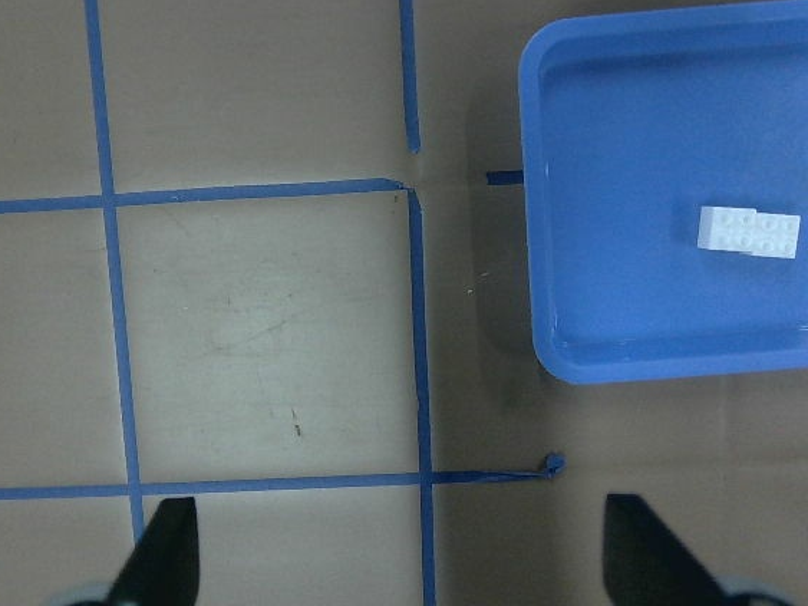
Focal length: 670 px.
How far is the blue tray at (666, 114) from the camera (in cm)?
48.8
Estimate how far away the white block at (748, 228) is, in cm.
50.2
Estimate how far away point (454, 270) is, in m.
0.52
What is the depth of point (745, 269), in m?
0.52
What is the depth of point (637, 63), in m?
0.50
